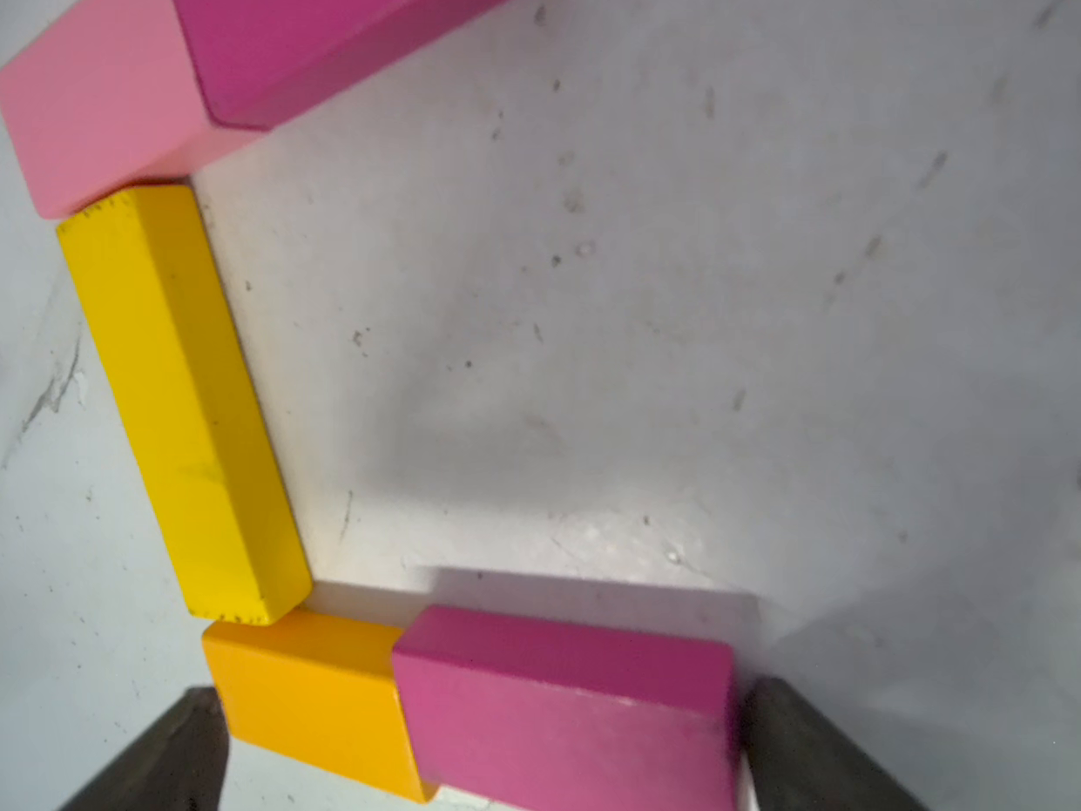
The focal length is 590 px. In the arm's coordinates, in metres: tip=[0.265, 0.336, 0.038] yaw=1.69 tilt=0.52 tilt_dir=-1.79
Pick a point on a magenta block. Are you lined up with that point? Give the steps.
Magenta block: pixel (568, 731)
Spot straight below the gripper: (505, 683)
Error right in the image ~ 0.012 m
Error up in the image ~ -0.004 m
Image right, in the arm's axes = (cos(yaw), sin(yaw)) = (cos(1.69), sin(1.69)) = (-0.119, 0.993)
Image up, in the arm's axes = (-sin(yaw), cos(yaw)) = (-0.993, -0.119)
Move = error right * image right + error up * image up = 0.012 * (-0.119, 0.993) + (-0.004) * (-0.993, -0.119) = (0.003, 0.012) m
Goal = tip + move = (0.265, 0.336) + (0.003, 0.012) = (0.268, 0.348) m
Length of the move = sqrt(0.003**2 + 0.012**2) = 0.012 m
Lined up (within 0.02 m)? 0.012 < 0.02, so yes
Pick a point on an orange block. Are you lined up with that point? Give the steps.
Orange block: pixel (315, 707)
Spot straight below the gripper: (505, 683)
Error right in the image ~ -0.044 m
Error up in the image ~ -0.025 m
Image right, in the arm's axes = (cos(yaw), sin(yaw)) = (cos(1.69), sin(1.69)) = (-0.119, 0.993)
Image up, in the arm's axes = (-sin(yaw), cos(yaw)) = (-0.993, -0.119)
Move = error right * image right + error up * image up = -0.044 * (-0.119, 0.993) + (-0.025) * (-0.993, -0.119) = (0.030, -0.041) m
Goal = tip + move = (0.265, 0.336) + (0.030, -0.041) = (0.295, 0.295) m
Length of the move = sqrt(0.030**2 + (-0.041)**2) = 0.051 m
Lined up (within 0.02 m)? 0.051 >= 0.02, so no
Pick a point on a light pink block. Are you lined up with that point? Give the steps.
Light pink block: pixel (97, 86)
Spot straight below the gripper: (505, 683)
Error right in the image ~ -0.084 m
Error up in the image ~ 0.093 m
Image right, in the arm's axes = (cos(yaw), sin(yaw)) = (cos(1.69), sin(1.69)) = (-0.119, 0.993)
Image up, in the arm's axes = (-sin(yaw), cos(yaw)) = (-0.993, -0.119)
Move = error right * image right + error up * image up = -0.084 * (-0.119, 0.993) + 0.093 * (-0.993, -0.119) = (-0.082, -0.094) m
Goal = tip + move = (0.265, 0.336) + (-0.082, -0.094) = (0.183, 0.242) m
Length of the move = sqrt((-0.082)**2 + (-0.094)**2) = 0.125 m
Lined up (within 0.02 m)? 0.125 >= 0.02, so no
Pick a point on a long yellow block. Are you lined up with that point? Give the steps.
Long yellow block: pixel (185, 404)
Spot straight below the gripper: (505, 683)
Error right in the image ~ -0.074 m
Error up in the image ~ 0.036 m
Image right, in the arm's axes = (cos(yaw), sin(yaw)) = (cos(1.69), sin(1.69)) = (-0.119, 0.993)
Image up, in the arm's axes = (-sin(yaw), cos(yaw)) = (-0.993, -0.119)
Move = error right * image right + error up * image up = -0.074 * (-0.119, 0.993) + 0.036 * (-0.993, -0.119) = (-0.027, -0.078) m
Goal = tip + move = (0.265, 0.336) + (-0.027, -0.078) = (0.238, 0.258) m
Length of the move = sqrt((-0.027)**2 + (-0.078)**2) = 0.083 m
Lined up (within 0.02 m)? 0.083 >= 0.02, so no
